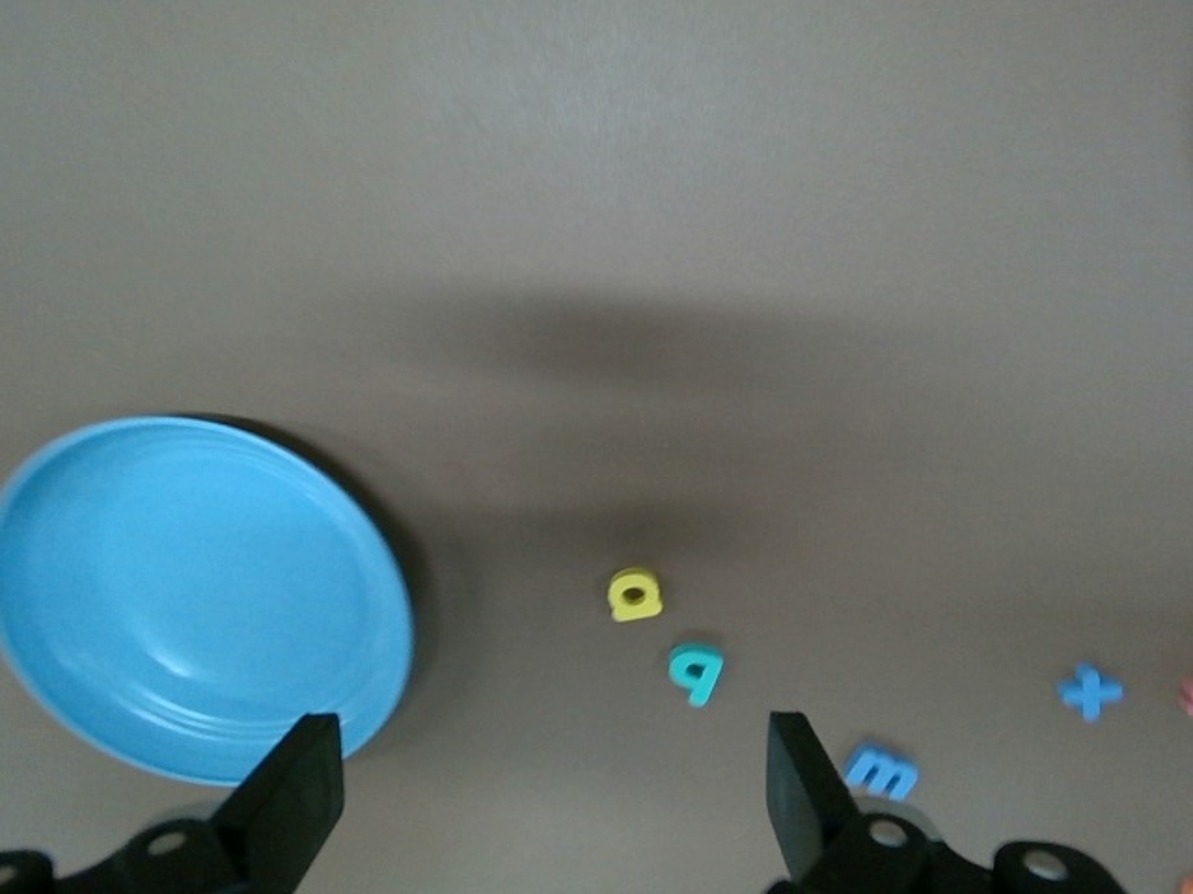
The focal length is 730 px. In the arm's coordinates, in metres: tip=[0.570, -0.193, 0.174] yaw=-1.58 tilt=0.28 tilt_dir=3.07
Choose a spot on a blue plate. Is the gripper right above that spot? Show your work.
Blue plate: pixel (189, 596)
Going straight down, the gripper lands at: (585, 448)
Gap right in the image: about -0.199 m
Gap up in the image: about -0.073 m
Image right, in the arm's axes = (cos(yaw), sin(yaw)) = (cos(-1.58), sin(-1.58)) = (-0.009, -1.000)
Image up, in the arm's axes = (-sin(yaw), cos(yaw)) = (1.000, -0.009)
Move = gap right * image right + gap up * image up = -0.199 * (-0.009, -1.000) + (-0.073) * (1.000, -0.009) = (-0.071, 0.200) m
New position = tip + move = (0.570, -0.193) + (-0.071, 0.200) = (0.499, 0.007) m
Length of the move = sqrt((-0.071)^2 + 0.200^2) = 0.212 m
Lined up (within 0.02 m)? 0.212 >= 0.02, so no
